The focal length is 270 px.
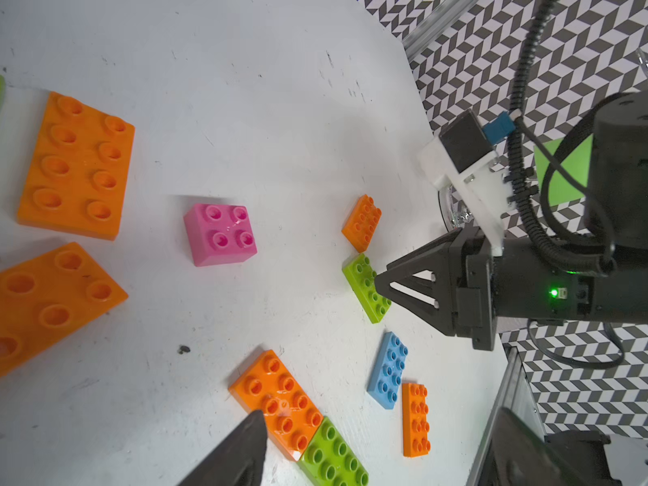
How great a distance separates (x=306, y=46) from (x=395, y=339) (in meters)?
0.330

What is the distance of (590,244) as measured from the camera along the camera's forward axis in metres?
0.140

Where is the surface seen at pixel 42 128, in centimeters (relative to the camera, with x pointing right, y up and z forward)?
(-12.5, 4.8, 15.2)

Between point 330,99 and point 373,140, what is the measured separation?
8.1 centimetres

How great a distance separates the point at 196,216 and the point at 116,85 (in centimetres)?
8.7

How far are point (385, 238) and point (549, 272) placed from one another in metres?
0.195

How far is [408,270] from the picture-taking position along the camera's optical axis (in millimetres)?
216

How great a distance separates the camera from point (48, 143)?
15.1cm

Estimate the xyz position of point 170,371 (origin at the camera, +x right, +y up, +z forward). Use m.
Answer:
(-0.080, -0.065, 0.157)

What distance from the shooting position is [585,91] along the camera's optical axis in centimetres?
45.3

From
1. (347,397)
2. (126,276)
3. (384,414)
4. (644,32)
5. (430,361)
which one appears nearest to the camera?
(126,276)

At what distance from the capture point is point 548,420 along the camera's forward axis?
0.536 meters

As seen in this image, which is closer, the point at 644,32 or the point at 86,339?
the point at 86,339

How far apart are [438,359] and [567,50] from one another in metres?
0.586

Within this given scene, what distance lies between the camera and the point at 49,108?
0.156 meters

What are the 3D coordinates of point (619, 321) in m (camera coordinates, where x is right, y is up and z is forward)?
(0.181, -0.044, 0.137)

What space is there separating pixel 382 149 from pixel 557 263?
294 millimetres

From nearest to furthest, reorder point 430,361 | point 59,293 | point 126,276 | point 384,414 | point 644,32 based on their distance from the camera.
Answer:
point 59,293 → point 126,276 → point 384,414 → point 430,361 → point 644,32

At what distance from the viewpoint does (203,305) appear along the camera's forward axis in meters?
0.178

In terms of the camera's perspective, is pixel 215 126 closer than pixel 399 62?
Yes

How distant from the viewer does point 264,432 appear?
0.087 meters

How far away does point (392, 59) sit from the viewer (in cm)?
53.1

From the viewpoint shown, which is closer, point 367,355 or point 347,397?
point 347,397
